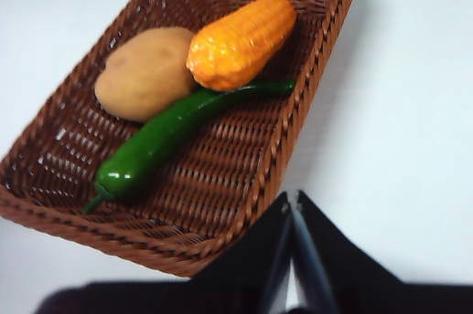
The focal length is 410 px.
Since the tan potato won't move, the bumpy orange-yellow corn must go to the left in the image to meet it.
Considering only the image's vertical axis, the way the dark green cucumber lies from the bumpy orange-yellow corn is down.
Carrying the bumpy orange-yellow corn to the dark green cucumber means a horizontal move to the left in the frame.
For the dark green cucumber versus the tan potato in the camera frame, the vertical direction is down.
